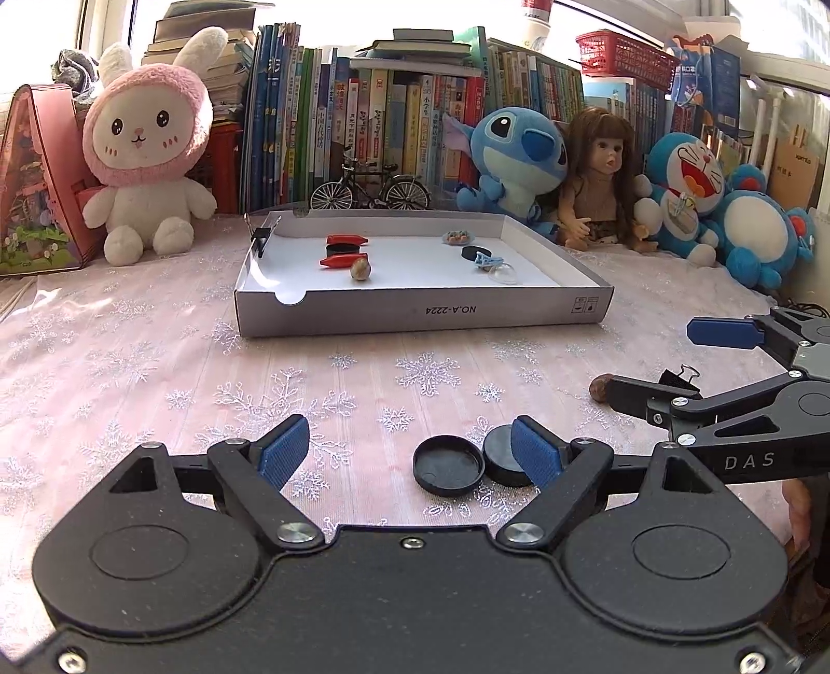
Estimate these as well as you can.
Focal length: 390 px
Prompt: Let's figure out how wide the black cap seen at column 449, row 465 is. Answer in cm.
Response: I'd put it at 3.4 cm.

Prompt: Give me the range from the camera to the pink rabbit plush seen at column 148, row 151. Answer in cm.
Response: It's 31.8 cm away.

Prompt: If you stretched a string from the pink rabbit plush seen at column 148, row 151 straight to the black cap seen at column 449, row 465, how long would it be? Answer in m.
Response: It's about 0.425 m.

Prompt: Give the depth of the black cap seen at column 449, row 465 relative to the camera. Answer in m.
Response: The depth is 0.175 m.

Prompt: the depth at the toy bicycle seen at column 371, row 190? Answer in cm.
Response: 56.3 cm.

